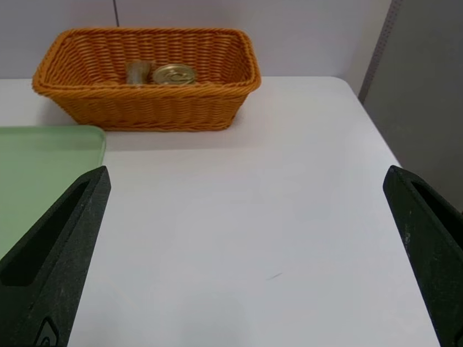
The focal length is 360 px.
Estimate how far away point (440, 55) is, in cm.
77.1
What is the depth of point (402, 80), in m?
0.872
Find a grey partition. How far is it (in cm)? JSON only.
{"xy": [454, 75], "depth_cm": 76.5}
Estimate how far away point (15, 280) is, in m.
0.077
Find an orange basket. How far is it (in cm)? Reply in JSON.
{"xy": [146, 102], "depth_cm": 45.9}
